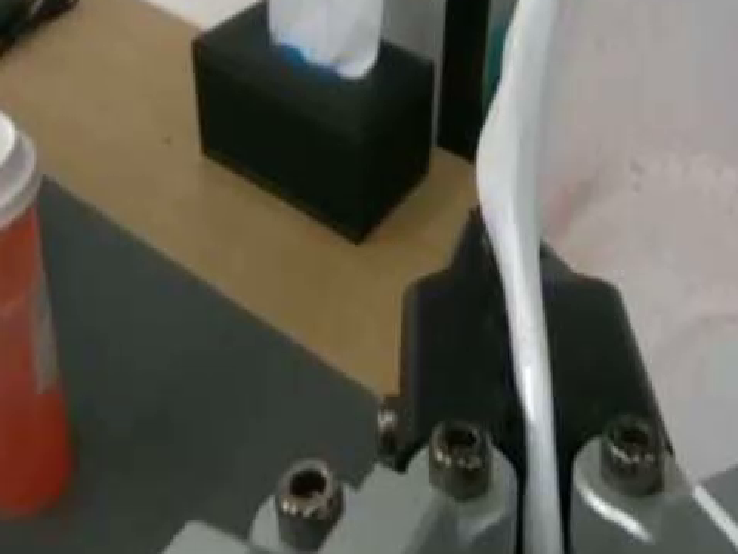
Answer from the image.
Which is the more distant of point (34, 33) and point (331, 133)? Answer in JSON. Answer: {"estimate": "point (34, 33)"}
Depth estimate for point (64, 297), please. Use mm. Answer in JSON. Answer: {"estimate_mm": 637}
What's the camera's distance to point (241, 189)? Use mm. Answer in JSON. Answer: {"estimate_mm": 738}
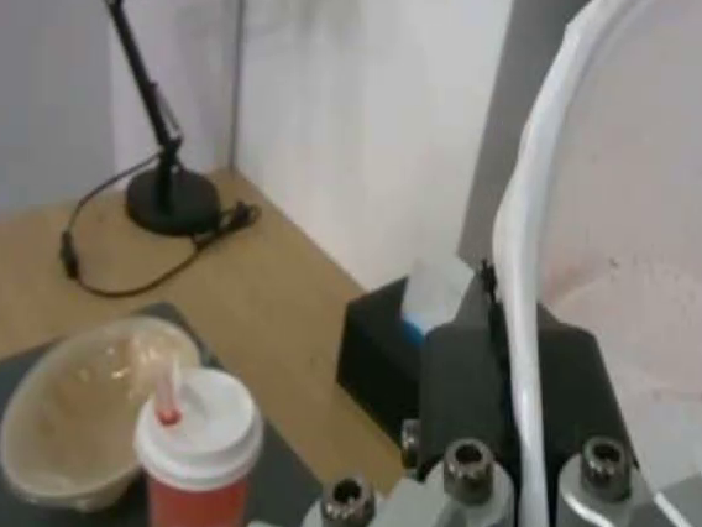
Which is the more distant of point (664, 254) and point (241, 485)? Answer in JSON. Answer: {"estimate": "point (241, 485)"}
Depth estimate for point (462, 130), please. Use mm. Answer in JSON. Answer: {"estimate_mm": 808}
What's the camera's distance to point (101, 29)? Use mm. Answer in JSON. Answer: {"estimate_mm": 1373}
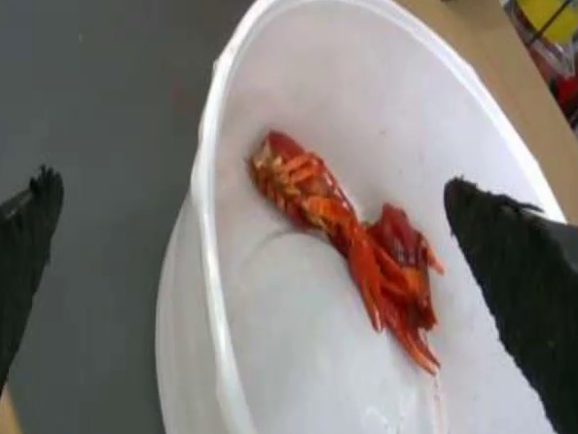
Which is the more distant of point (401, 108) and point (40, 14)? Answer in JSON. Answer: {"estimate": "point (401, 108)"}
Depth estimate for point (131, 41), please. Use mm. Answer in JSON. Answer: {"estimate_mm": 253}
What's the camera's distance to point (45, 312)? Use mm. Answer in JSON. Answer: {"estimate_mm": 181}
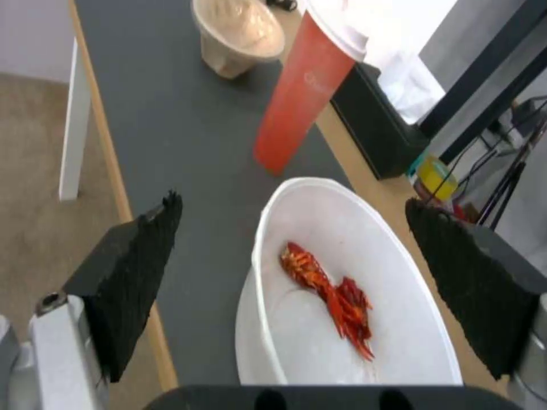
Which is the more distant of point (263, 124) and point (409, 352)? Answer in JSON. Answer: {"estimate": "point (263, 124)"}
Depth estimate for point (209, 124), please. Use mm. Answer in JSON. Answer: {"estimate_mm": 403}
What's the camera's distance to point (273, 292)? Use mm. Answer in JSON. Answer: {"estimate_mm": 317}
